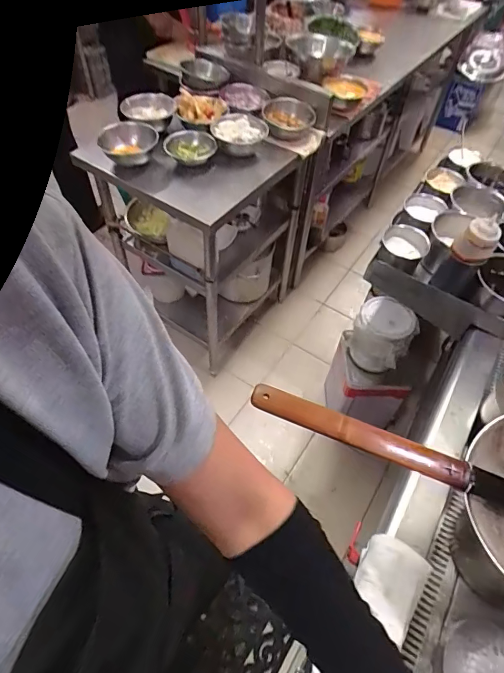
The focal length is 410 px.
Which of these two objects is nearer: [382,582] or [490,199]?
[382,582]

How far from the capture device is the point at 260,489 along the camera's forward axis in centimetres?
34.5

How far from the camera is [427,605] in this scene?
0.722 m

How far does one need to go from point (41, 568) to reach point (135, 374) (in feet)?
0.408

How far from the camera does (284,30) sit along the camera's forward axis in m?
1.729

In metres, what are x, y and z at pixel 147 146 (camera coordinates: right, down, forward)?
(-0.316, -0.571, 1.241)

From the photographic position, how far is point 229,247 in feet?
5.060

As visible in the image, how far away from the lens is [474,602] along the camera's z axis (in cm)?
72.8

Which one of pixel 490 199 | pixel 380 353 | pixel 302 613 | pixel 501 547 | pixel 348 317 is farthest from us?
pixel 348 317

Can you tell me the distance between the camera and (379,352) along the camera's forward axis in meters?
1.325

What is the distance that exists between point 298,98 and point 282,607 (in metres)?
1.463

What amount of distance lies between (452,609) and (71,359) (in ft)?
2.675

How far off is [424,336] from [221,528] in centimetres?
151.1

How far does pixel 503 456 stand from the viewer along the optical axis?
0.665 metres

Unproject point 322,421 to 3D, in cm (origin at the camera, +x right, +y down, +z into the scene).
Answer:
(10.3, 12.4, 60.5)

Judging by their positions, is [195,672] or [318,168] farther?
[318,168]

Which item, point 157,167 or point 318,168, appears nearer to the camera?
point 157,167

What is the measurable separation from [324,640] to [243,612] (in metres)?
1.125

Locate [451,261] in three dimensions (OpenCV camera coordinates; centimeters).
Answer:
(46.0, -17.3, 94.9)

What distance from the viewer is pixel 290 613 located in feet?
1.178

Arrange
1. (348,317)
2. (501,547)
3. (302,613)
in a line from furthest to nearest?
(348,317) → (501,547) → (302,613)

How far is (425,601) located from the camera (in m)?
0.726

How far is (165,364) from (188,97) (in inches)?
50.77
